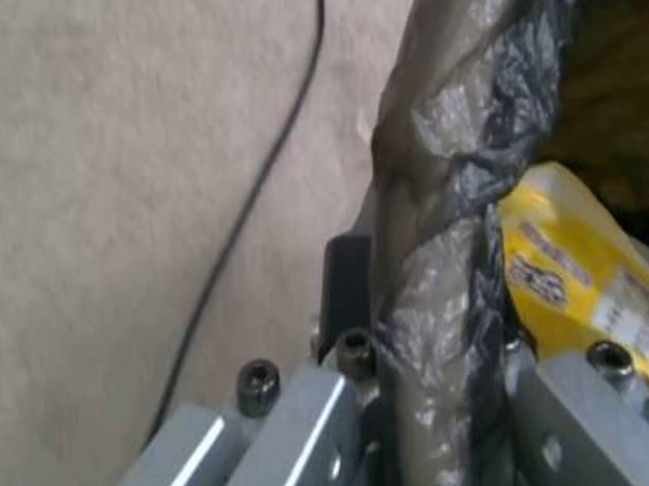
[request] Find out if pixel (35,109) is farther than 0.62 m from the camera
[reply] no
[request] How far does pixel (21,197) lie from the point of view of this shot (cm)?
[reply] 37.7 cm
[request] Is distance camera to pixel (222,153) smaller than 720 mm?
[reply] yes
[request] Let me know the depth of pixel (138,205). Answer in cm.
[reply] 41.0 cm
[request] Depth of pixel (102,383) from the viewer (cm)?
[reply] 37.3 cm
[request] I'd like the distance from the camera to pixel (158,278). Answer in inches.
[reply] 16.0 in
